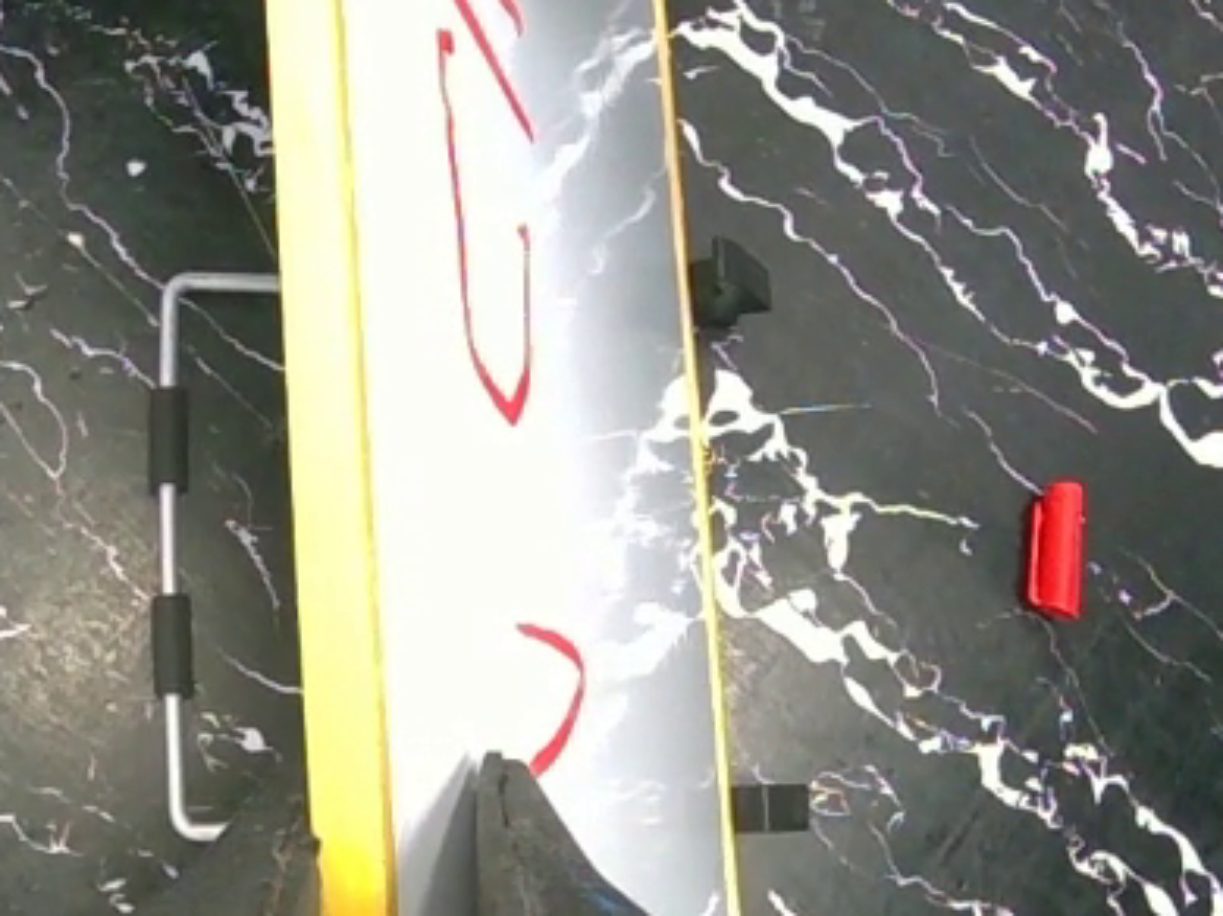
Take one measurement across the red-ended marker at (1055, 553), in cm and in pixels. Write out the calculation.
True size ≈ 4.2 cm
Edges: (1051, 615), (1061, 481)
Apparent size = sqrt((1061 - 1051)^2 + (615 - 481)^2) = 134 px
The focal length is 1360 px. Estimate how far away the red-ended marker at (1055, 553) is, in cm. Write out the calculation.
Depth = focal length * true size / apparent size = 1360 * 4.2 / 134 = 42.6 cm
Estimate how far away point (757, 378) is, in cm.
41.0
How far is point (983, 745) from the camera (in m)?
0.41
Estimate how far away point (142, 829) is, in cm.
35.8
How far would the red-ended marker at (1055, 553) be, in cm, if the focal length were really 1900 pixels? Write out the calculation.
Depth = focal length * true size / apparent size = 1900 * 4.2 / 134 = 59.6 cm
